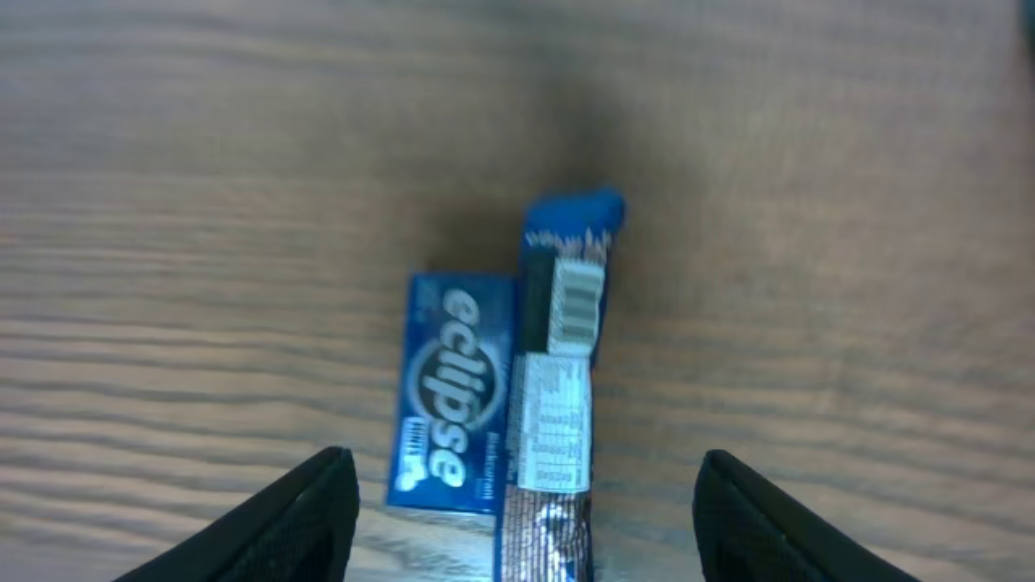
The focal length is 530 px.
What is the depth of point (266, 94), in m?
0.217
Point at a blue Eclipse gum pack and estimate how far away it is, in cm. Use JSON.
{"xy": [447, 477], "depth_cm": 16.5}
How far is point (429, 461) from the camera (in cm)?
16.6
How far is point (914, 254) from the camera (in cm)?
19.3
